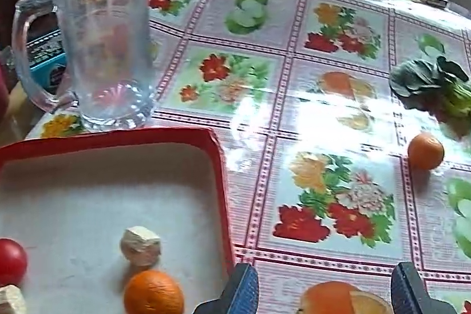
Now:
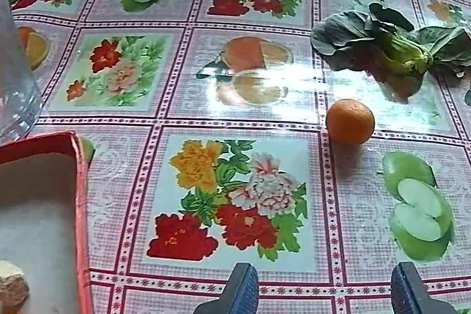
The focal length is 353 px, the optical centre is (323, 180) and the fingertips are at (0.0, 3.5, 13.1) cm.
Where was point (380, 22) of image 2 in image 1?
[444, 73]
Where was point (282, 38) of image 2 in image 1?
[366, 77]
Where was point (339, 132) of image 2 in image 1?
[418, 159]
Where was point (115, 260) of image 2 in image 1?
[244, 237]
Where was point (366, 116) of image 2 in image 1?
[439, 149]
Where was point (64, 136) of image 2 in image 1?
[202, 132]
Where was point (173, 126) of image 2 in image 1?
[285, 137]
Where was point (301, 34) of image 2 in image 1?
[381, 75]
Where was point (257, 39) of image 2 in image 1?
[347, 75]
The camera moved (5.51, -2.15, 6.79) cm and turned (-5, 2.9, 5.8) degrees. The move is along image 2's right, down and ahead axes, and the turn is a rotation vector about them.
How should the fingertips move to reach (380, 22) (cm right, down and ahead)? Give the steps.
Same point in image 1: (444, 73)
Lens distortion: too large to triangulate
Depth ~ 30.9 cm
Right of the camera ~ 5.5 cm
Down from the camera ~ -15.0 cm
From the fingertips = (right, down, depth) - fingertips = (5.5, -15.0, 30.9) - (0.0, 3.5, 13.1) = (5.5, -18.5, 17.8) cm
Would closing now pinch that exact spot? no
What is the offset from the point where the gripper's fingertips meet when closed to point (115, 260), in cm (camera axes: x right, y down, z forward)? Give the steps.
Same point in image 1: (244, 237)
Lens distortion: too large to triangulate
Depth ~ 17.4 cm
Right of the camera ~ -12.0 cm
Down from the camera ~ 4.6 cm
From the fingertips = (right, down, depth) - fingertips = (-12.0, 4.6, 17.4) - (0.0, 3.5, 13.1) = (-12.0, 1.1, 4.3) cm
Would closing now pinch that exact spot? no
